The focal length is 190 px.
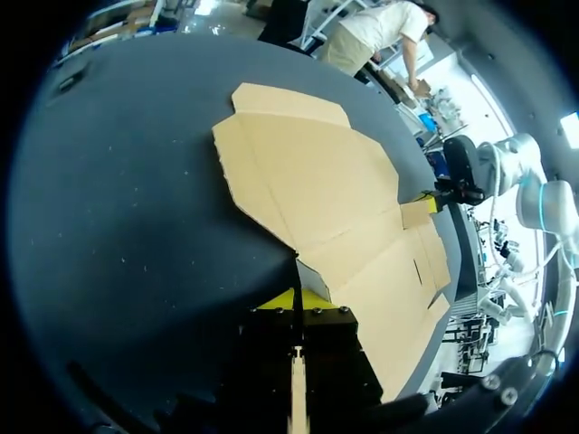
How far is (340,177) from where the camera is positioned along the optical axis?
19.4 centimetres

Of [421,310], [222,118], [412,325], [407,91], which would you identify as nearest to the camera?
[222,118]

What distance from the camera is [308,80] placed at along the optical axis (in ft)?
0.85

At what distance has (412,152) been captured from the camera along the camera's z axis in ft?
1.50

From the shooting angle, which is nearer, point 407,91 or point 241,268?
point 241,268

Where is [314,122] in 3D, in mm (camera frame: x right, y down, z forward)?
(20, -124, 209)

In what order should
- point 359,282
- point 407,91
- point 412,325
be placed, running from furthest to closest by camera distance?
1. point 407,91
2. point 412,325
3. point 359,282

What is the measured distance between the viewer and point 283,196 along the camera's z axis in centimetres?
14.4

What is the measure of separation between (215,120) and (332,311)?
0.17 m

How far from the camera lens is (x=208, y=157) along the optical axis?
0.12 meters

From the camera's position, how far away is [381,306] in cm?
17.2

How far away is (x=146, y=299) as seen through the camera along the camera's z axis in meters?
0.07

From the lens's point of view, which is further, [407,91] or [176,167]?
[407,91]

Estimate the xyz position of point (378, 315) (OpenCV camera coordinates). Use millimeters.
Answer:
(83, 94, 167)

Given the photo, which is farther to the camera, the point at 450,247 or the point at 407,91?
the point at 407,91

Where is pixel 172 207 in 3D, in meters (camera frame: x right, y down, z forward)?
(-0.079, -0.010, 0.101)

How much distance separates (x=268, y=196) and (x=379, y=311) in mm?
157

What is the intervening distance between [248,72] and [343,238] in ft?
0.77

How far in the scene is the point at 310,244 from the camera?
0.470 ft

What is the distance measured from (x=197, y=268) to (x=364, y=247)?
0.491 ft

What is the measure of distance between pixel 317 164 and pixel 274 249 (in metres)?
0.10

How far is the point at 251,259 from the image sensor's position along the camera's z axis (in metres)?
0.12

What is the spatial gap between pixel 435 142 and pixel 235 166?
4.33 metres
